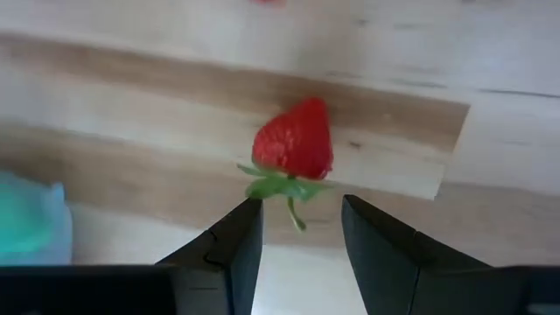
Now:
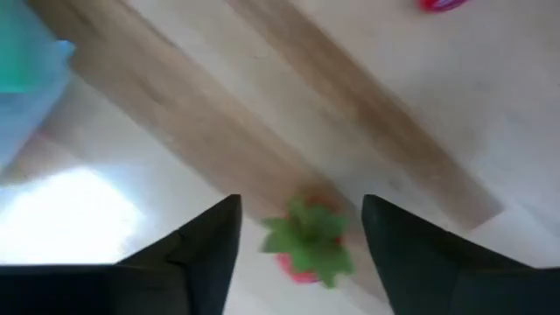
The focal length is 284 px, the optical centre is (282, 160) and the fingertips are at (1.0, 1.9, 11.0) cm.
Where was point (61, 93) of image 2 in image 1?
[72, 224]
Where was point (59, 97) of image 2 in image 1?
[74, 229]
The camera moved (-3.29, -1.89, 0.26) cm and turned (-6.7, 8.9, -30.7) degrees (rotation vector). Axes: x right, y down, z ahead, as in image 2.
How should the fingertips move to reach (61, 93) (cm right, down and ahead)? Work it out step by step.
Same point in image 1: (72, 224)
Lens distortion: small
Without the rotation = (72, 224) rotated by (6.7, -8.9, 30.7) degrees = (0, 53)
Disparity in x = 0 − 61 = -61 px
Pixels from centre = 0 − 282 = -282 px
Depth = (focal length × move right − pixels from centre × move ahead) ÷ disparity = (284 × (-3.29) − (-282) × 0.26) ÷ (-61) = (-934.36 − (-73.32)) ÷ (-61) = -861.04 ÷ (-61) = 14.1 cm
Right of the camera = (x − centre x) × depth ÷ focal length = (61 − 282) × 14.1 ÷ 284 = -11.0 cm
Down from the camera = (y − centre y) × depth ÷ focal length = (93 − 160) × 14.1 ÷ 284 = -3.3 cm
Offset = (right, down, depth) − fingertips = (-11.0, -3.3, 14.1) − (1.0, 1.9, 11.0) = (-12.0, -5.2, 3.1) cm
Would closing now pinch that exact spot? no
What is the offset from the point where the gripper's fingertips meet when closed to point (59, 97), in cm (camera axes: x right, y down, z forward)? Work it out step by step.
Same point in image 1: (74, 229)
Lens distortion: small
Without the rotation = (74, 229) rotated by (6.7, -8.9, 30.7) degrees = (0, 59)
Disparity in x = 0 − 59 = -59 px
Pixels from centre = 0 − 282 = -282 px
Depth = (focal length × move right − pixels from centre × move ahead) ÷ disparity = (284 × (-3.29) − (-282) × 0.26) ÷ (-59) = (-934.36 − (-73.32)) ÷ (-59) = -861.04 ÷ (-59) = 14.6 cm
Right of the camera = (x − centre x) × depth ÷ focal length = (59 − 282) × 14.6 ÷ 284 = -11.5 cm
Down from the camera = (y − centre y) × depth ÷ focal length = (97 − 160) × 14.6 ÷ 284 = -3.2 cm
Offset = (right, down, depth) − fingertips = (-11.5, -3.2, 14.6) − (1.0, 1.9, 11.0) = (-12.5, -5.1, 3.6) cm
Would closing now pinch that exact spot? no
